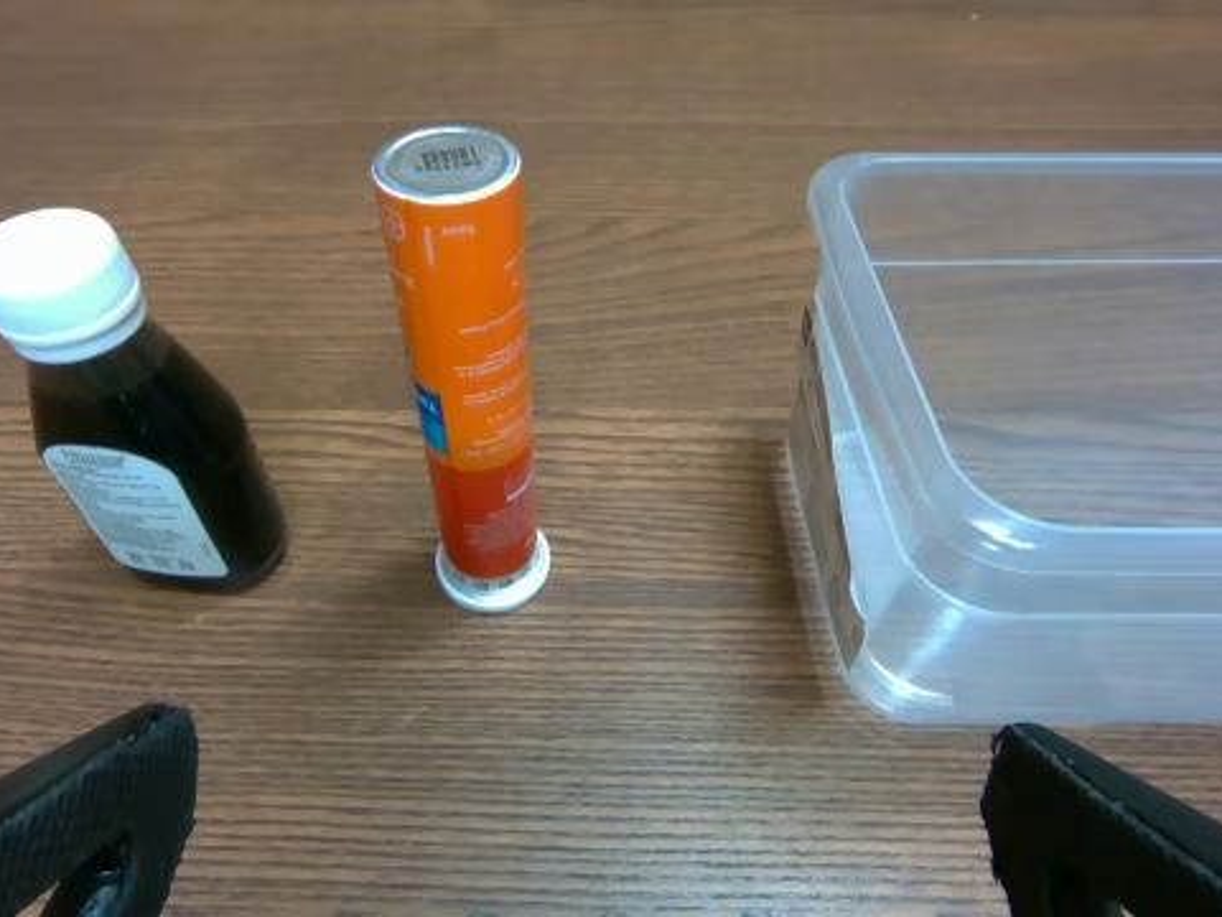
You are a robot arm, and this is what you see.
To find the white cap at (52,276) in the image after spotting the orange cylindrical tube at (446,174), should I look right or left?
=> Left.
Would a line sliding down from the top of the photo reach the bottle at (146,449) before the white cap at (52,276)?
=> No.
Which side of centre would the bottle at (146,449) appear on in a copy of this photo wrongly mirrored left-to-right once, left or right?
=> Right.
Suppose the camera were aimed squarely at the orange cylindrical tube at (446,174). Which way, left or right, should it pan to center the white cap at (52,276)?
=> Left.
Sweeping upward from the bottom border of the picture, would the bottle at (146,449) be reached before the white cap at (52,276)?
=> Yes.
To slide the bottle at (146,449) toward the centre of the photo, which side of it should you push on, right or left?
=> Left.
